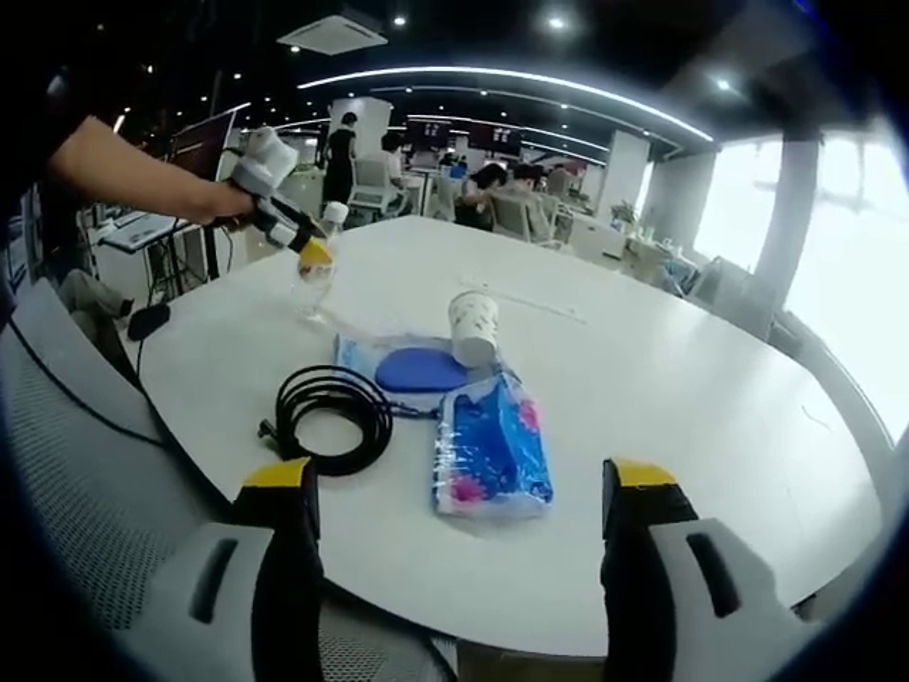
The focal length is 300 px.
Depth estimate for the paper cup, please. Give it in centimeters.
I'd estimate 37.4 centimeters.
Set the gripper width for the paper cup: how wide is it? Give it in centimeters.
5.4 centimeters, roughly.
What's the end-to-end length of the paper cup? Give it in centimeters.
9.9 centimeters, roughly.
